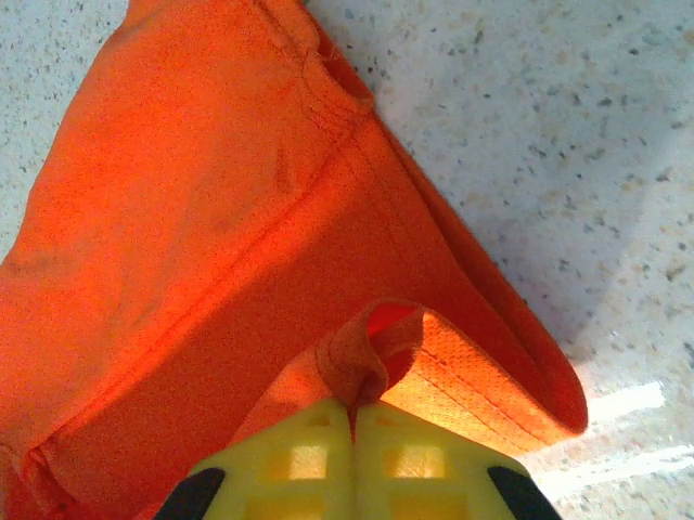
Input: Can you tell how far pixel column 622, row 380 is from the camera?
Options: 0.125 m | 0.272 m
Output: 0.125 m
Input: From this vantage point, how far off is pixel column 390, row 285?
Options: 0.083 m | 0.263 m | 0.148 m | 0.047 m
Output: 0.148 m
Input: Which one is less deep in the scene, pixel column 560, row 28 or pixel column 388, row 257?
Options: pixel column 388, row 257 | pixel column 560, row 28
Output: pixel column 560, row 28
